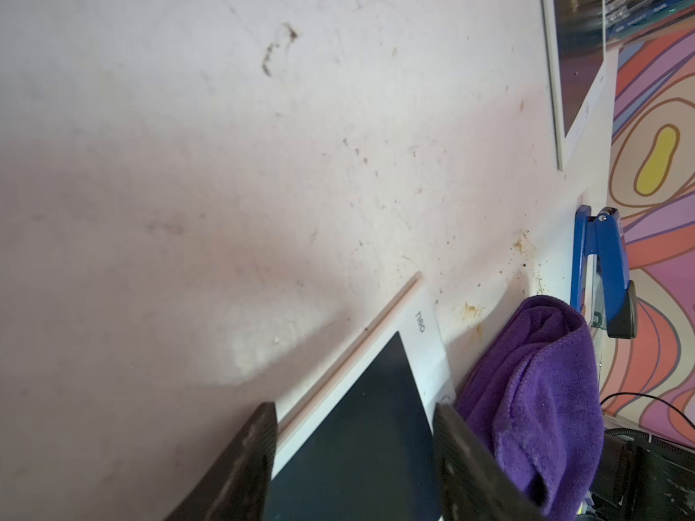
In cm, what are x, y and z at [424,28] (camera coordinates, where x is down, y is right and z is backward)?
(-9.2, 3.2, -12.2)

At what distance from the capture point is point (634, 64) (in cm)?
40.4

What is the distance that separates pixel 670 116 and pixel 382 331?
551 mm

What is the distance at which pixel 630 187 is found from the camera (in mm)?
450

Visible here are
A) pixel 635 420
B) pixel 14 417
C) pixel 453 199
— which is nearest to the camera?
pixel 14 417

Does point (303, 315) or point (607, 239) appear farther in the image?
point (607, 239)

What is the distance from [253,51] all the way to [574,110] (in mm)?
298

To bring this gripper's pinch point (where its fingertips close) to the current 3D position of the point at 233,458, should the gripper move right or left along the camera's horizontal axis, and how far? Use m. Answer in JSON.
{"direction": "left", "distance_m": 0.029}

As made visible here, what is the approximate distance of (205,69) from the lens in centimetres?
7.2

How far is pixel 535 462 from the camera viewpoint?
0.527ft

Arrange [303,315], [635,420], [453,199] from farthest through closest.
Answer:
[635,420]
[453,199]
[303,315]

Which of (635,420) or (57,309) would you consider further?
(635,420)

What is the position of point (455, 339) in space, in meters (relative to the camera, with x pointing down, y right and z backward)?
(0.044, 0.065, -0.176)

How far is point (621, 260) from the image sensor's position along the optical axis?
0.309 metres

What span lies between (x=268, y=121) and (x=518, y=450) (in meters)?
0.191

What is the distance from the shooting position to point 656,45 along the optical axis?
0.384 metres

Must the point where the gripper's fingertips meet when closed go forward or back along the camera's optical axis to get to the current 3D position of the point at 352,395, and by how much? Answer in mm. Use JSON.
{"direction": "forward", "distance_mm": 26}

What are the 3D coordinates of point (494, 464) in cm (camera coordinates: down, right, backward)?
(4.4, 3.4, -6.7)

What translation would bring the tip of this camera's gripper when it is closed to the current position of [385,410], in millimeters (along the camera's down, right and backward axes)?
(16, 17, -42)

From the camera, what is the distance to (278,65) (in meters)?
0.084

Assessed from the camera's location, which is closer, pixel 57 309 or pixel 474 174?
pixel 57 309

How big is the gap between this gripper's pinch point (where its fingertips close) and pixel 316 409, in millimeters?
19

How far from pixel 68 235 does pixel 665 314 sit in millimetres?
725

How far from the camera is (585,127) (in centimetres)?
28.6

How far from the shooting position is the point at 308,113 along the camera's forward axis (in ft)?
0.303

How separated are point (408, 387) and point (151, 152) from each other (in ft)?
0.453

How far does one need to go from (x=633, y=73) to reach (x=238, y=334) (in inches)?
23.96
